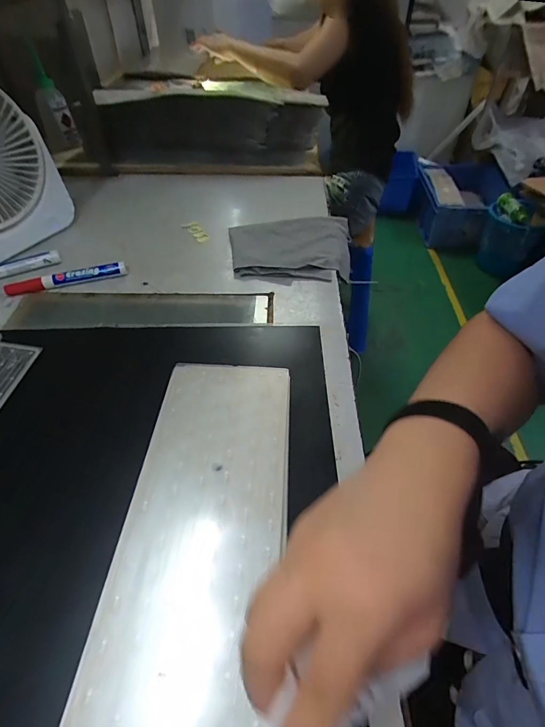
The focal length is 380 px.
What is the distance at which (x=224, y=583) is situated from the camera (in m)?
0.243

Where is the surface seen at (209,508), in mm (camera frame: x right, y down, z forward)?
(-47, 108, 279)

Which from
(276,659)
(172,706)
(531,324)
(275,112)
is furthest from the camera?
(275,112)

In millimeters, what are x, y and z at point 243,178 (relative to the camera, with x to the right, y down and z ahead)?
(-53, -345, 701)

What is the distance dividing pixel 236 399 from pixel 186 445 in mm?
62

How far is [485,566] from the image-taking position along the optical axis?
0.367 metres

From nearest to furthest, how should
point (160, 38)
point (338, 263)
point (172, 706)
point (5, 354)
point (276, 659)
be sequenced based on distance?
point (276, 659), point (172, 706), point (5, 354), point (338, 263), point (160, 38)

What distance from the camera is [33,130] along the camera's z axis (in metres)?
0.484

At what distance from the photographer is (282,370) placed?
365 mm

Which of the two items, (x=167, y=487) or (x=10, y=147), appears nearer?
(x=167, y=487)

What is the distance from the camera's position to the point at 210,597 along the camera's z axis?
238mm

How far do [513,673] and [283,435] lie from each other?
0.911ft

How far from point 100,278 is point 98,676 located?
405 millimetres

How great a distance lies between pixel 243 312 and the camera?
434 millimetres

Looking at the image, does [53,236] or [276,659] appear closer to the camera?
[276,659]

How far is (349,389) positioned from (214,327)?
0.544 feet

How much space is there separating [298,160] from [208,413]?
2.026 feet

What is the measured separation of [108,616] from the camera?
0.763ft

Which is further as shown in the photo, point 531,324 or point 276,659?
point 531,324

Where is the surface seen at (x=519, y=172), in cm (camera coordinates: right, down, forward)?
(147.3, -113.9, 223.8)

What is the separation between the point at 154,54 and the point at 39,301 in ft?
5.629

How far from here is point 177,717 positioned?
202 millimetres

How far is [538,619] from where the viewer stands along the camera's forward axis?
10.74 inches
